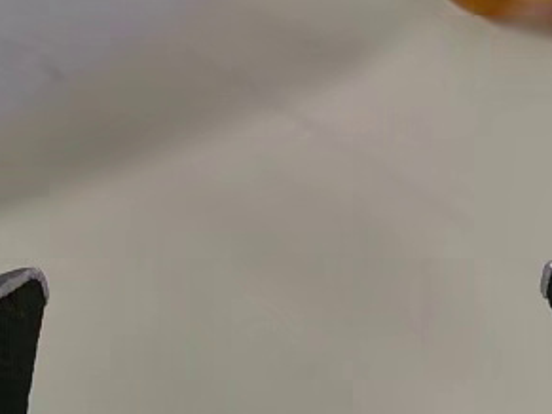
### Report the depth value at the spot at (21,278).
About 94 millimeters

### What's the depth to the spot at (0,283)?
About 88 millimeters

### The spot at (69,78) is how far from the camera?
About 317 millimeters

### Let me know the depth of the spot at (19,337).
About 90 millimeters

